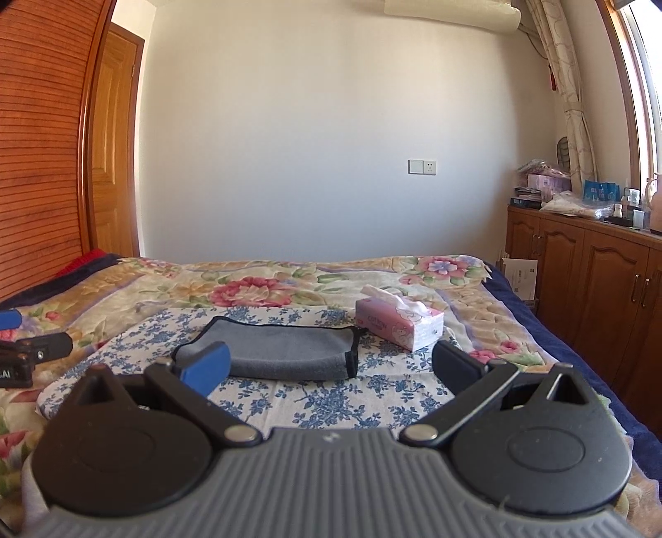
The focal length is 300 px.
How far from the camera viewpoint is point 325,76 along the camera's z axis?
5.268 feet

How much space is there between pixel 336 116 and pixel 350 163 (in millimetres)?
308

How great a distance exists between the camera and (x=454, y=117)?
161.9 centimetres

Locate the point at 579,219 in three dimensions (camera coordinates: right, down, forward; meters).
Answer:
(1.097, -0.227, 1.023)

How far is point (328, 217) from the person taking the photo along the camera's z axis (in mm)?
1844

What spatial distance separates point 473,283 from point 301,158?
1276 millimetres

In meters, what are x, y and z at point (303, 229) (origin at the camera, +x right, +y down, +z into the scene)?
(-0.181, -0.252, 1.874)

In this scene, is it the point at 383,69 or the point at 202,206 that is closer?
the point at 383,69

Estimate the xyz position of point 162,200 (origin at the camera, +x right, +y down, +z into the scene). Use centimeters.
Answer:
(-119.2, -49.4, 187.8)

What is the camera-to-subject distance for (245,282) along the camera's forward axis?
0.98 m

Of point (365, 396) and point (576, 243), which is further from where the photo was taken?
point (576, 243)

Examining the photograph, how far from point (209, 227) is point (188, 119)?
76.8 cm

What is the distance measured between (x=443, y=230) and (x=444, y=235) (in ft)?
0.10

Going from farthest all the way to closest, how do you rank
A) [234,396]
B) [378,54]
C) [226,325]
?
[378,54] → [226,325] → [234,396]

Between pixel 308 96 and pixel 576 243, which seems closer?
pixel 576 243

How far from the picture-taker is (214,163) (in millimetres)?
1791

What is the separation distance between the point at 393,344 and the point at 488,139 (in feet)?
5.58

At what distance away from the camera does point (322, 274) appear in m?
1.05

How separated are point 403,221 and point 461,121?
754 millimetres

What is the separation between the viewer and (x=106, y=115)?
140.3cm

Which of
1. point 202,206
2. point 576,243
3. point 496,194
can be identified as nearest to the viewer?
point 576,243

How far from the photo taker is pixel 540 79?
1.45 metres

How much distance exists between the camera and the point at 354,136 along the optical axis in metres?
1.70
